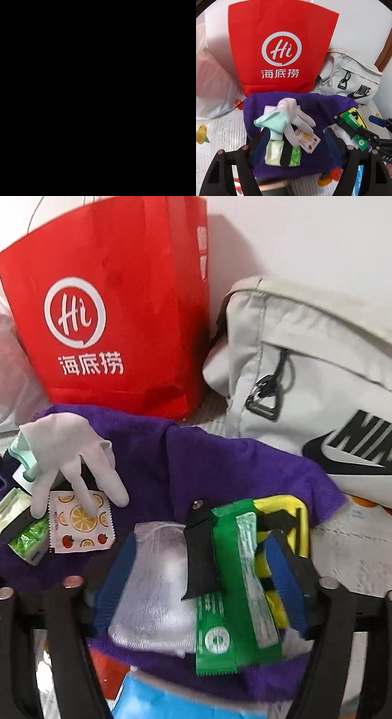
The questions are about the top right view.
The red paper bag near <280, 45> is at a depth of 0.17m.
When the spot at <288, 92> and the green tissue pack near <274, 154> are compared by camera distance, the farther is the spot at <288, 92>.
The range from the camera to the fruit-print sachet near <308, 140> is 0.20m.
The distance between the lens and the spot at <241, 76> is 0.21m.
In this image, the depth of the purple towel near <314, 162> is roughly 0.18m.
Measured point to point, the red paper bag near <280, 45> and the white glove near <292, 110> are 0.14m apart.
